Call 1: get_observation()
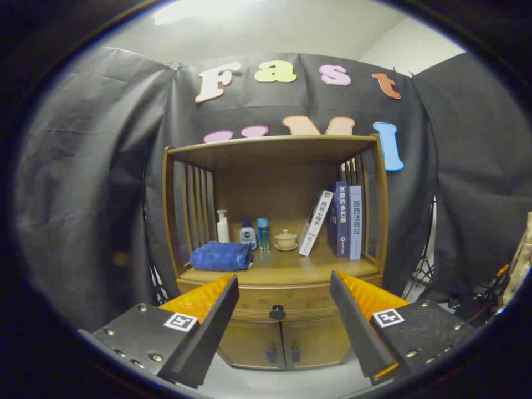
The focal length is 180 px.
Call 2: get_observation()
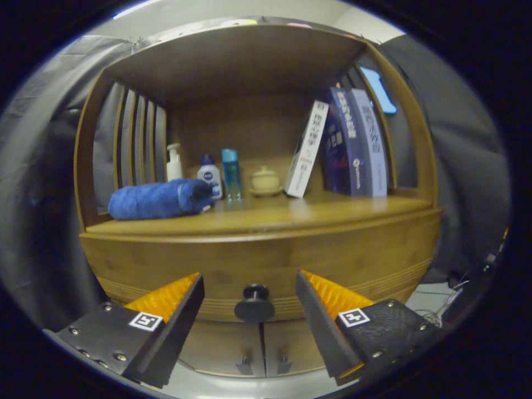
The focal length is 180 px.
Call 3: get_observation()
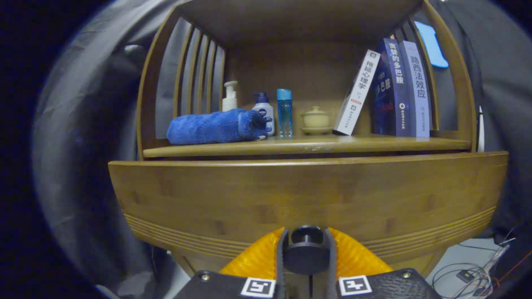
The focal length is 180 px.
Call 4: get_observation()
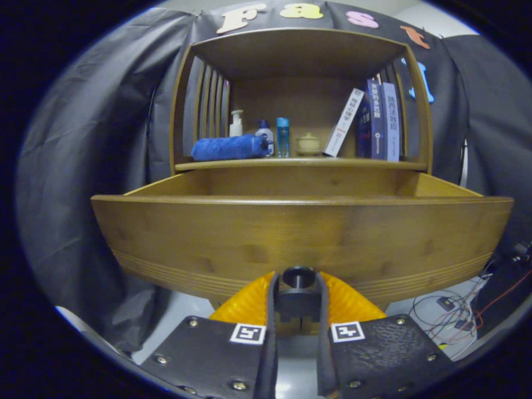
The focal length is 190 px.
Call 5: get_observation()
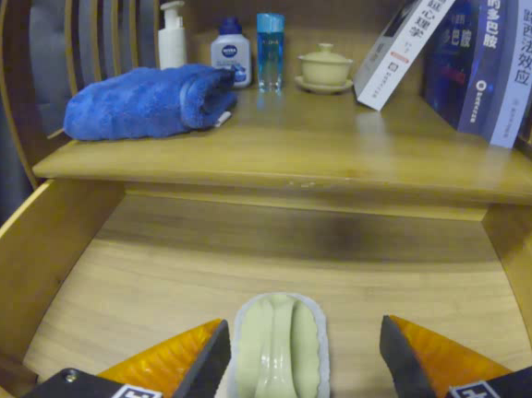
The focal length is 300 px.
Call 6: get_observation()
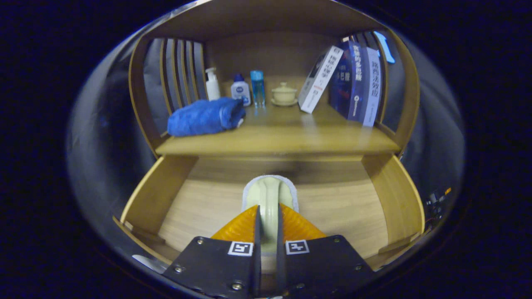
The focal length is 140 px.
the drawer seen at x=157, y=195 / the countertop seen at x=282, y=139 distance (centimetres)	30.3
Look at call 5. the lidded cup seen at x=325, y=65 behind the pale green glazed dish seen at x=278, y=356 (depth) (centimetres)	20.1
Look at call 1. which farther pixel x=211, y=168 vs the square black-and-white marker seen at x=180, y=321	pixel x=211, y=168
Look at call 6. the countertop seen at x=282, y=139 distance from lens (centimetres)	24.4
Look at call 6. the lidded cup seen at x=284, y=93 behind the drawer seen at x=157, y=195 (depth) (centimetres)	15.6
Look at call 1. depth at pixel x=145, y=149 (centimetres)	74.8
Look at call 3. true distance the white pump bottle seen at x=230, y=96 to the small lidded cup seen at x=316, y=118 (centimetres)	25.6
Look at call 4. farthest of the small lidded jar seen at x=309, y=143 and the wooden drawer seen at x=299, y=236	small lidded jar
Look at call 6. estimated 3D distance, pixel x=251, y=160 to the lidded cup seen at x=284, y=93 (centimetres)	24.9
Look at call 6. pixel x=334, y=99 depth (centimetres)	37.4
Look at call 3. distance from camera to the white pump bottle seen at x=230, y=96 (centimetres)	51.5
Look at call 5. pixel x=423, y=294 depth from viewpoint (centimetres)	25.1
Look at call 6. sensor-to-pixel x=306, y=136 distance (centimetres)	24.9
